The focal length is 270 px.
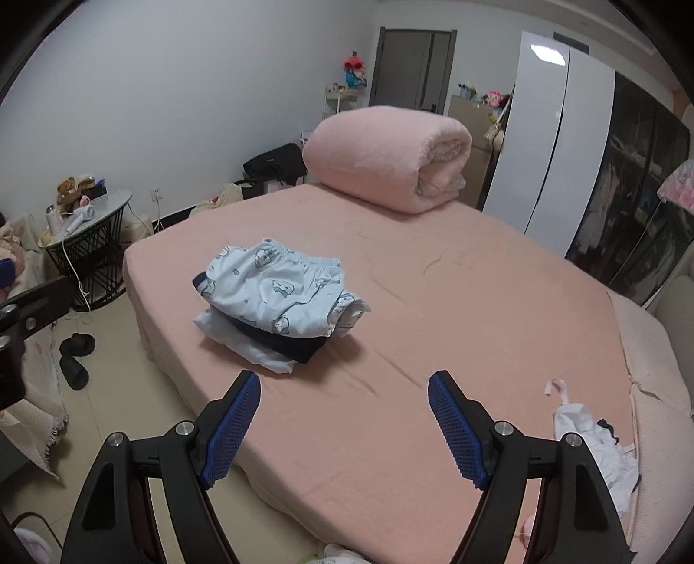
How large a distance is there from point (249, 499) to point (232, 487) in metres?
0.060

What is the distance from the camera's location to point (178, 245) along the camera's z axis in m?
0.615

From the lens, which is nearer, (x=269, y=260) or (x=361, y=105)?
(x=269, y=260)

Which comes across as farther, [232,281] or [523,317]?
[523,317]

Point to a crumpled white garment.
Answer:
(598, 438)

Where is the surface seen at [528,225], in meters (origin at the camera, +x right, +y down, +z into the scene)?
(1.396, -0.575, 1.631)

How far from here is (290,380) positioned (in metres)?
0.382

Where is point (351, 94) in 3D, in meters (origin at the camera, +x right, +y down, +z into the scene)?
(0.039, -2.098, 2.110)

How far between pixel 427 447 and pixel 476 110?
7.366 feet

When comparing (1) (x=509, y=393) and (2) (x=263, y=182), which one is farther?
(2) (x=263, y=182)

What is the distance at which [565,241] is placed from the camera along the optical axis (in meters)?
1.468

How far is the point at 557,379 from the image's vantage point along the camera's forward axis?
0.427 metres

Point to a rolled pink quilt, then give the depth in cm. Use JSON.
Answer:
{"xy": [386, 161], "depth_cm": 80.0}

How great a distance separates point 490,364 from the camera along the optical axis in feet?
1.482

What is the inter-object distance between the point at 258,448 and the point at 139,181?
1.860 metres

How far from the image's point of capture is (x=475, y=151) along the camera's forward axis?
1684 millimetres

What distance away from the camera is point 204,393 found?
1.086 ft

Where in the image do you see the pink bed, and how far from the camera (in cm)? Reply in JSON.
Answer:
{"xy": [455, 295], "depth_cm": 61.3}

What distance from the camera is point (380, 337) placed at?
47.8 centimetres

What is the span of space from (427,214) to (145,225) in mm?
1667
